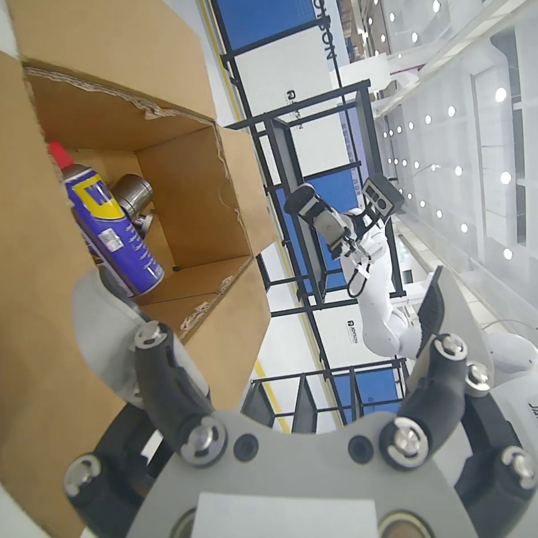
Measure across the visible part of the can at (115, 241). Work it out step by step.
Actual size ≈ 16.5 cm
Endpoints: (66, 167), (148, 291)
Size in pixels = √((148 − 66)² + (291 − 167)²) = 149 px
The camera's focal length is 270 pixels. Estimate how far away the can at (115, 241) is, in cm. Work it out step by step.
Distance = focal length × actual size ÷ size in pixels = 270 × 16.5 ÷ 149 = 29.9 cm
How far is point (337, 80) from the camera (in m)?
2.730
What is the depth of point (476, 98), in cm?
471.4
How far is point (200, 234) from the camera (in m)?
0.479
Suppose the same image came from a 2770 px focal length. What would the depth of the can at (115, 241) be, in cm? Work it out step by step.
Distance = focal length × actual size ÷ size in pixels = 2770 × 16.5 ÷ 149 = 306.7 cm
